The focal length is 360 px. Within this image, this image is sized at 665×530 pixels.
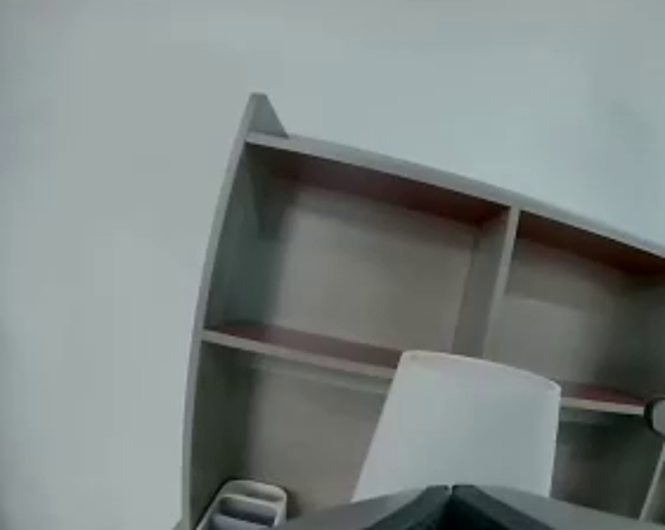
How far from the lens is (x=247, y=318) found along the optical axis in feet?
1.658

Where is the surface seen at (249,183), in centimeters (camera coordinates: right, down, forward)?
(-9.9, -9.7, 44.0)

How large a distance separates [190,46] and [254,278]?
0.405 meters

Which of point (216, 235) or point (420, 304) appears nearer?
point (216, 235)

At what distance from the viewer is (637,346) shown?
423 mm

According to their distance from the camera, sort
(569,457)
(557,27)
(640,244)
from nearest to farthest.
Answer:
(640,244) < (569,457) < (557,27)

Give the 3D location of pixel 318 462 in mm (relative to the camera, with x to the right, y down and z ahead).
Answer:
(-33, 291, 492)

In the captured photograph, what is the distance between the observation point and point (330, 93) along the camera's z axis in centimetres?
53.7

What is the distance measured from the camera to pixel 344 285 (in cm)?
50.8

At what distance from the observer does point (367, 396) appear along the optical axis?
1.605 feet

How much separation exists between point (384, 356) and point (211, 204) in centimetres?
33.1

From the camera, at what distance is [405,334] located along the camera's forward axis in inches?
19.28

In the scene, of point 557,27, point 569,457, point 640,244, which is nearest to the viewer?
point 640,244

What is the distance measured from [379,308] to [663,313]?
1.442 feet

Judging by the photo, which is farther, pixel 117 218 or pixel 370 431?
pixel 117 218

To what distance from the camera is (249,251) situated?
0.487m

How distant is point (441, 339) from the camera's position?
0.482 meters

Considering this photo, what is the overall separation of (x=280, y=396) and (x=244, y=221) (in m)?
0.247

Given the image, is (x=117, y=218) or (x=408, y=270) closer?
(x=408, y=270)

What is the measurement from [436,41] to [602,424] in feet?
2.293

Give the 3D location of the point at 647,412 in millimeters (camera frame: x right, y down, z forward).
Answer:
(186, 87, 148)

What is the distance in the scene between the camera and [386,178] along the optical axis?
402 mm

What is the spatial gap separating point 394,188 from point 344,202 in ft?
0.342
